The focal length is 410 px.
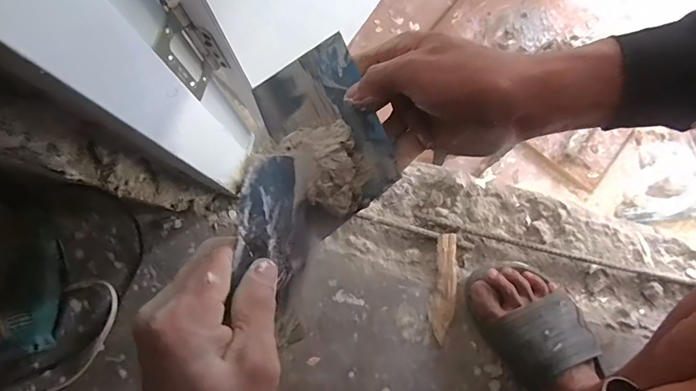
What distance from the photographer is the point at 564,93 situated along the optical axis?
0.240 m

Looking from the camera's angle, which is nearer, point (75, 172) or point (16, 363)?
point (75, 172)

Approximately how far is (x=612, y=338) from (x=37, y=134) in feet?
2.262

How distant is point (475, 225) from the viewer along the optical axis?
23.68 inches

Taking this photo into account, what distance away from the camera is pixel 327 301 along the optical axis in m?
0.573

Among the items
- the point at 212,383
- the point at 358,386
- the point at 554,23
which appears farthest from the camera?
the point at 554,23

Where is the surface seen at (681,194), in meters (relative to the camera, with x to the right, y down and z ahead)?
(0.711, -0.002, 0.873)

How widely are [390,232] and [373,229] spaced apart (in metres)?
0.025

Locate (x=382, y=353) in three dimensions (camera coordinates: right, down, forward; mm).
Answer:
(47, 216, 560)

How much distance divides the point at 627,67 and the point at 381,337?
43.7 cm

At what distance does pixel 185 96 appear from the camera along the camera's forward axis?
0.367 m

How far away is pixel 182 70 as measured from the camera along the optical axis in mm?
368

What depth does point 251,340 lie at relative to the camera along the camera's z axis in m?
0.216

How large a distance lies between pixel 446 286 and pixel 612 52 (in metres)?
0.396

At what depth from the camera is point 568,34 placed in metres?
0.928

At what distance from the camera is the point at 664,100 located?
24.4 centimetres

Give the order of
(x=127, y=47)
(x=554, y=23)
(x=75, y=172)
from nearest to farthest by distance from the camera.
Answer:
(x=127, y=47) → (x=75, y=172) → (x=554, y=23)

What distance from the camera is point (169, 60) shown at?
1.142 ft

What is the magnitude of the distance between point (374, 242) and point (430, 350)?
0.545ft

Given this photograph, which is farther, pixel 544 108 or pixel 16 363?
pixel 16 363

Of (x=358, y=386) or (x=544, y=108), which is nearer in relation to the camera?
(x=544, y=108)

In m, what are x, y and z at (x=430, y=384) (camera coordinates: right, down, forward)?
(0.111, 0.254, 0.551)

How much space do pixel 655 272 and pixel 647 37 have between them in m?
0.484
